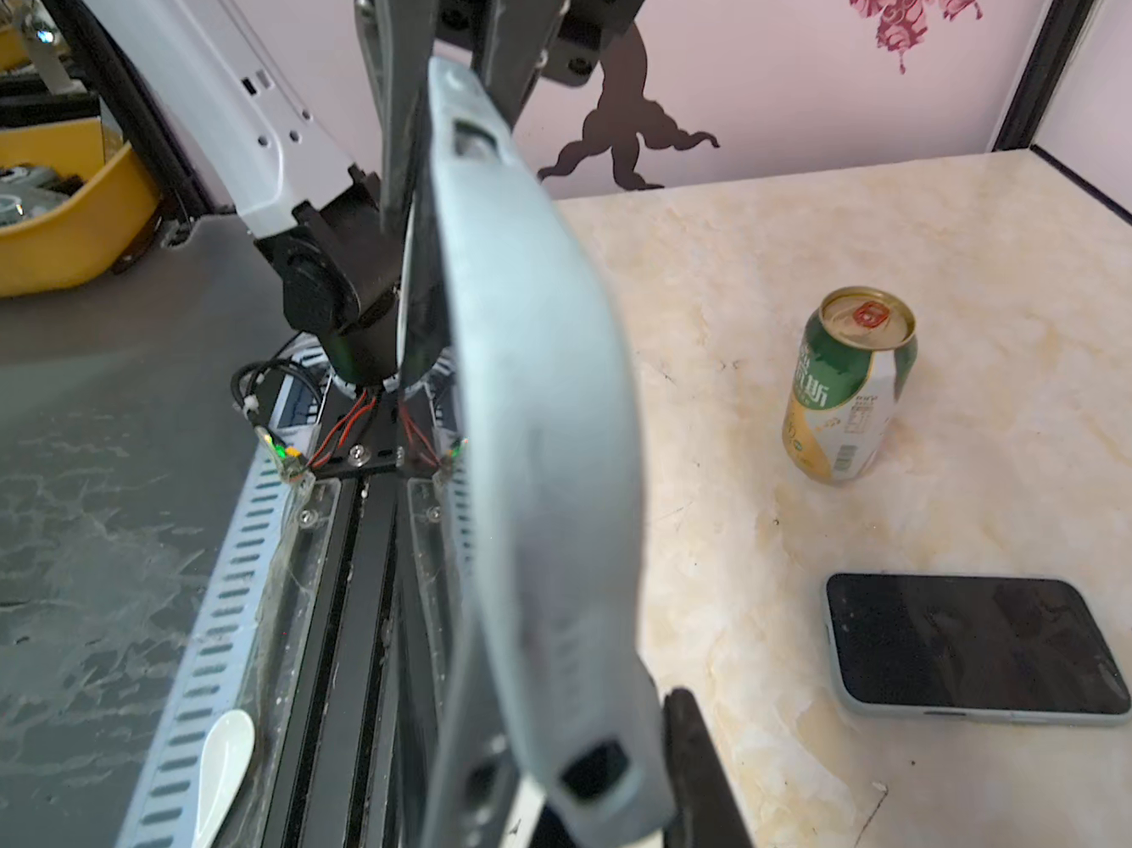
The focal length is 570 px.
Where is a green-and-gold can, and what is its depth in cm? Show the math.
Position in the image: (849, 386)
Edges: (807, 475), (881, 290)
Apparent size = sqrt((881 - 807)^2 + (475 - 290)^2) = 199 px
Real size: about 12.3 cm
Distance = focal length * real size / apparent size = 570 * 12.3 / 199 = 35.2 cm
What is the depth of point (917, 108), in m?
0.730
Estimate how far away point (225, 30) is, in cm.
30.6
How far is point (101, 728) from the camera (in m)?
0.302
